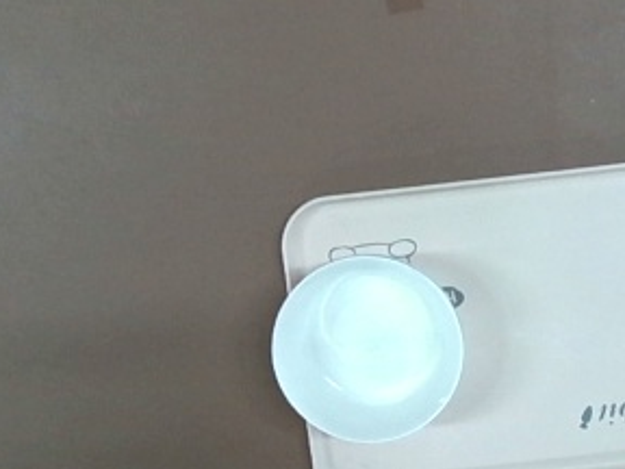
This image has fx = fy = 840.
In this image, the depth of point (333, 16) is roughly 562 mm.
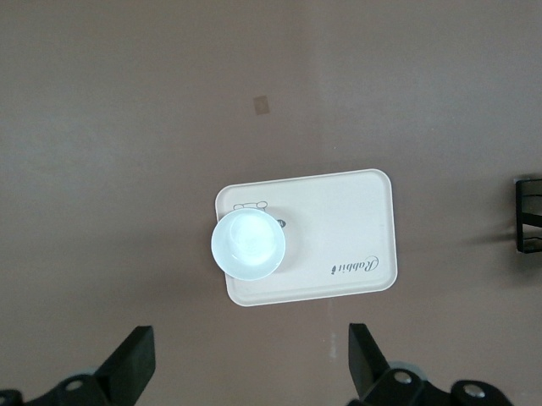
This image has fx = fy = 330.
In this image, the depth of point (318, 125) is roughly 561 mm.
